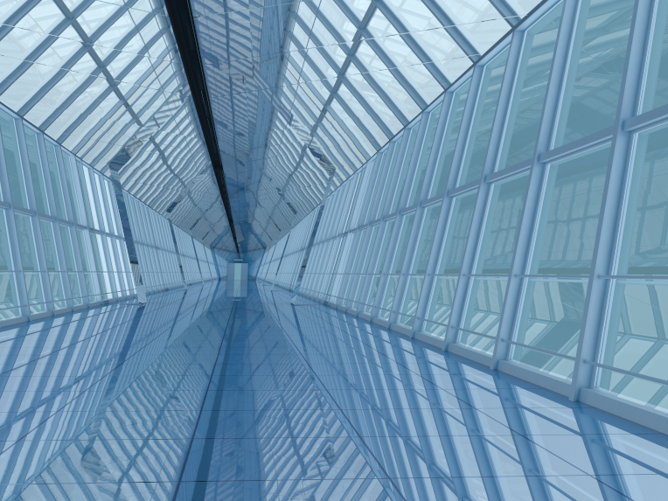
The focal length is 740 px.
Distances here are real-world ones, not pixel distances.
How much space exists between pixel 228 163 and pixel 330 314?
4.46 metres

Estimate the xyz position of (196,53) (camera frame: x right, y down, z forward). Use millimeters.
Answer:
(-1812, -2499, 9421)

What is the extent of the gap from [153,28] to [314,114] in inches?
266

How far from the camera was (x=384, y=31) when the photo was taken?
9.61 meters

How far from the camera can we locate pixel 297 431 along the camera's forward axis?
5.19 meters

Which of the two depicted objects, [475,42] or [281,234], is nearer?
[475,42]

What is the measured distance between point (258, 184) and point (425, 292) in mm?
13594

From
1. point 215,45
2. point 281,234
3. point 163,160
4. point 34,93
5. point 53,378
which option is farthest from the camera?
point 281,234

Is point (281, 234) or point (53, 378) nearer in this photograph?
point (53, 378)

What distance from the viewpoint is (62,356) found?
934cm

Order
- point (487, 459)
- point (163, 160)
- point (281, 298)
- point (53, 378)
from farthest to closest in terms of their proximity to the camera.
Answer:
point (281, 298), point (163, 160), point (53, 378), point (487, 459)

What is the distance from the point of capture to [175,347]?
1054cm

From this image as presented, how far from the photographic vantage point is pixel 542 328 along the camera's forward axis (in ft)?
93.7

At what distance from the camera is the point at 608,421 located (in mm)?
5652

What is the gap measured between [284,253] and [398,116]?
27540mm

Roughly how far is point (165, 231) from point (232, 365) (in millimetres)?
35634

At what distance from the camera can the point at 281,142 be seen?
1730 cm

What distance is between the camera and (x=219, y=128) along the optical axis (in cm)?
1425

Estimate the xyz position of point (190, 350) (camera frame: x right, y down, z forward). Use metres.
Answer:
(-1.84, 1.20, 10.22)

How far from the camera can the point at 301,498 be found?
3.73 m

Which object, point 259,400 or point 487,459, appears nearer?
point 487,459

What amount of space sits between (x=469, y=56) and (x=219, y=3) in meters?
5.90

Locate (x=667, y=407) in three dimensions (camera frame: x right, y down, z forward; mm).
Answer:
(14035, 6192, 34937)
